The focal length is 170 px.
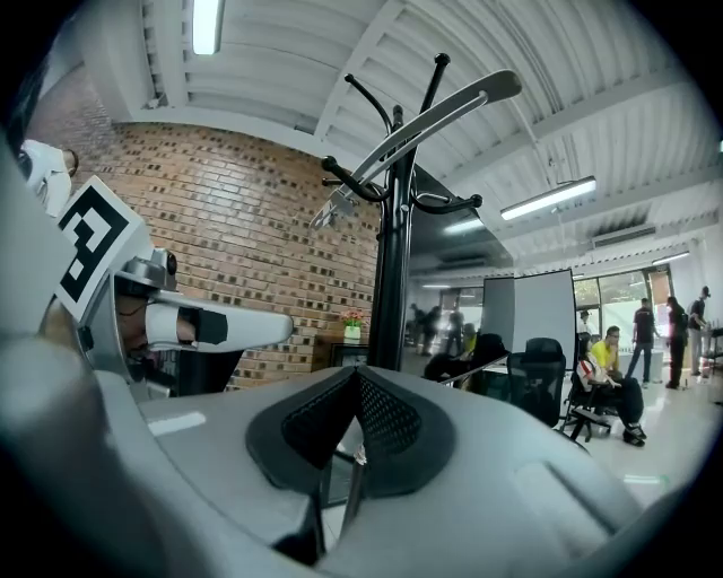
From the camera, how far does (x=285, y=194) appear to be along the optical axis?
1029 mm

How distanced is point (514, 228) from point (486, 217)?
22.59 inches

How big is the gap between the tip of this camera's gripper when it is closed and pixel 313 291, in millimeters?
1000

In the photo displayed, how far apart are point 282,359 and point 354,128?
193.4 centimetres

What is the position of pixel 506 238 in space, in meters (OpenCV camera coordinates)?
(2.360, -0.775, 2.175)

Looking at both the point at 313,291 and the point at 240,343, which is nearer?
the point at 240,343

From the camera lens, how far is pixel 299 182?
1.086 meters

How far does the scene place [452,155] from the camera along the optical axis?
1.300 m

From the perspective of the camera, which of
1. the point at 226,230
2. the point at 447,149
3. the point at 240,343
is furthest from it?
the point at 447,149

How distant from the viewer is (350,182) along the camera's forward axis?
0.700ft

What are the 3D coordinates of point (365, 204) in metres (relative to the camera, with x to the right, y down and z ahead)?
(0.052, -0.687, 1.340)

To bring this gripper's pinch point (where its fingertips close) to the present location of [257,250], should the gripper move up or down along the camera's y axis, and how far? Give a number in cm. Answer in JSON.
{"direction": "up", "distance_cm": 27.5}

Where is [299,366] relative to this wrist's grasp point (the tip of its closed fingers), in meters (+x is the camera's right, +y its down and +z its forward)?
(-0.357, 0.435, 0.855)

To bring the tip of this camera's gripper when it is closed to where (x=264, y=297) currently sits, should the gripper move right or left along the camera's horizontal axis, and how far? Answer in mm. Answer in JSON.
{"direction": "left", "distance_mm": 543}

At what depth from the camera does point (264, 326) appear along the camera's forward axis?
0.116 m

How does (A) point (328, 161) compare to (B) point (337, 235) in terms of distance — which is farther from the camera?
(B) point (337, 235)

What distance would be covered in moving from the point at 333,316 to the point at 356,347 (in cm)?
38.3

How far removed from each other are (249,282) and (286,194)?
0.641m

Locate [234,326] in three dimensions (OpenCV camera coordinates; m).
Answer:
(-0.083, 0.027, 0.097)

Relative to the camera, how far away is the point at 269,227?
0.968 m

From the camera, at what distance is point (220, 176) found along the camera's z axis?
818mm

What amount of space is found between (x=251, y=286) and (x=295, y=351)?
0.469m

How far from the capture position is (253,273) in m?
0.902

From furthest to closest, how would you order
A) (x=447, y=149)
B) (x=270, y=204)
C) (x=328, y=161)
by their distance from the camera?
(x=447, y=149) → (x=270, y=204) → (x=328, y=161)

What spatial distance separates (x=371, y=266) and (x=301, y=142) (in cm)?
118.8

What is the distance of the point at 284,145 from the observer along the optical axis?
1.039 metres

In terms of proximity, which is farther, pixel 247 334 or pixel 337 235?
pixel 337 235
